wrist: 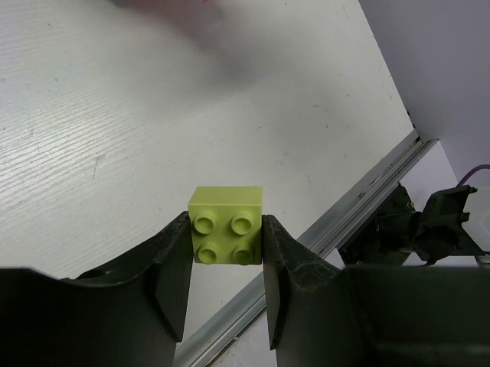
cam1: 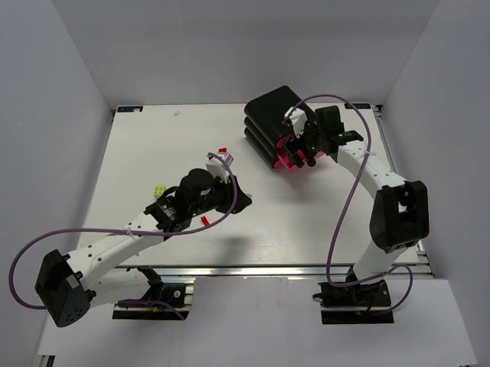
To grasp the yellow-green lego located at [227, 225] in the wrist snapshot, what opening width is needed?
About 3.0 cm.

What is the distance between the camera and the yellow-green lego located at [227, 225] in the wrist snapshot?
Its depth is about 13.2 cm.

